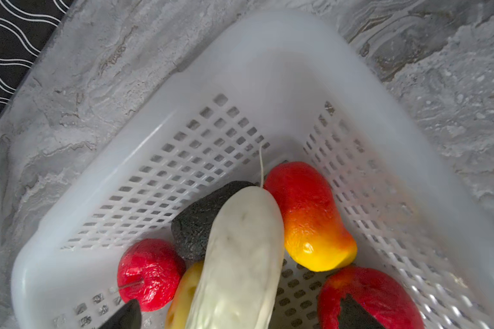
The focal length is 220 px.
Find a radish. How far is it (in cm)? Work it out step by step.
Location: (237, 267)
Opposite edges: (199, 281), (274, 302)
Span in pixels = √((274 − 199)² + (302 − 281)²) = 78 px
Physical span ≈ 4.5 cm
Depth = focal length × physical span / span in pixels = 220 × 4.5 / 78 = 12.7 cm
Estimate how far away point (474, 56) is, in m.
0.150
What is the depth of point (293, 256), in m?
0.153
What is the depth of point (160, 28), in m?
0.238
